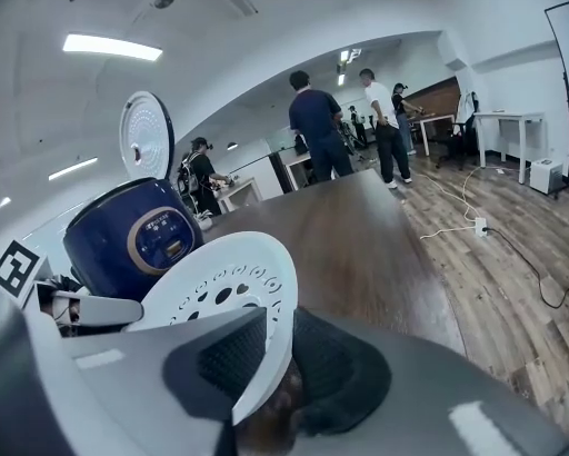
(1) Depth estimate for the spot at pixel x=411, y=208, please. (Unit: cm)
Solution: 147 cm
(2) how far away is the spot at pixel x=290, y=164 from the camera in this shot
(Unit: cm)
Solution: 284 cm
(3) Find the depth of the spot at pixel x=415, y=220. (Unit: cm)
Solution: 130 cm
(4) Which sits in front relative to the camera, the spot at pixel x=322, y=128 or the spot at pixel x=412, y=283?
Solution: The spot at pixel x=412, y=283
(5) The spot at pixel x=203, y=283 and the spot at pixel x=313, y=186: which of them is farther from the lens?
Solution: The spot at pixel x=313, y=186
